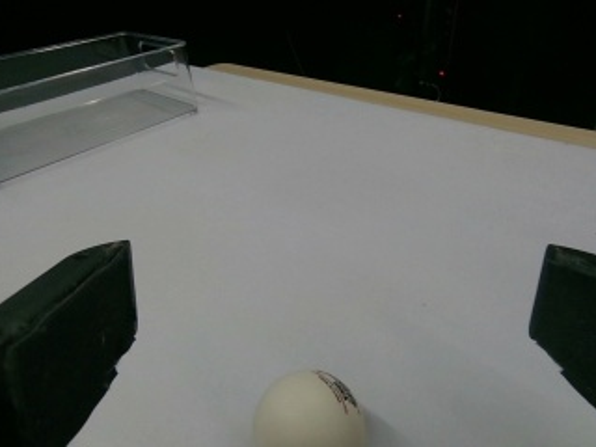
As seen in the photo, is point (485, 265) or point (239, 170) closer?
point (485, 265)

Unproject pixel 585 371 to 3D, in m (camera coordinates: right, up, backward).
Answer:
(0.055, -0.028, -0.077)

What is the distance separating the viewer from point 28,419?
0.054 m

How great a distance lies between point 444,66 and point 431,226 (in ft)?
4.738

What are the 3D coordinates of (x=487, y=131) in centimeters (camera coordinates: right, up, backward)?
(18.0, 8.8, -38.7)

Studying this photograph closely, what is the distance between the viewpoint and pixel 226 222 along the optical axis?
0.292 m

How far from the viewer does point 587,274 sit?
0.233 ft

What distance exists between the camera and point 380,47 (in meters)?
1.543

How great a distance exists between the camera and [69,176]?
0.365 m

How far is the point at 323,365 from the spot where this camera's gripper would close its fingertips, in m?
0.099

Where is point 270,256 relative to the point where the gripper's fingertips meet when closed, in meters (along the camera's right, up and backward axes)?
(-0.024, -0.014, -0.146)

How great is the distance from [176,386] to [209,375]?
0.016 metres

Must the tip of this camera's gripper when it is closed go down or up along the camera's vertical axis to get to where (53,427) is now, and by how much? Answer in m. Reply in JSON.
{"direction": "down", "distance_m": 0.024}

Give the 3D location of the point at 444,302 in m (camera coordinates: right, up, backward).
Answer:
(0.078, -0.042, -0.218)

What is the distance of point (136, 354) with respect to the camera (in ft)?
0.662

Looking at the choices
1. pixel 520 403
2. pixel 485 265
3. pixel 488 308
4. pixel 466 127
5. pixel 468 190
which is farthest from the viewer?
pixel 466 127

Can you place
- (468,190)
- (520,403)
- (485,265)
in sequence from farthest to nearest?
(468,190)
(485,265)
(520,403)

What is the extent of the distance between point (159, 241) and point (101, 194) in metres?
0.096

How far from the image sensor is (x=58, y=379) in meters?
0.060

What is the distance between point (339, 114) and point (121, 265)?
0.396m

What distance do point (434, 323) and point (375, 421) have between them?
2.50 inches

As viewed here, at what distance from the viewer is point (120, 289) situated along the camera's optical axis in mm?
77

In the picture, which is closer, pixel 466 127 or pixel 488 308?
pixel 488 308

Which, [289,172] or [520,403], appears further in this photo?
[289,172]

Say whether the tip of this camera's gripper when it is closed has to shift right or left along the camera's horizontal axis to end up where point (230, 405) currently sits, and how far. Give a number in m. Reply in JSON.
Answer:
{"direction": "left", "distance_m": 0.037}

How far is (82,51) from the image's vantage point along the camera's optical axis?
47.3 centimetres
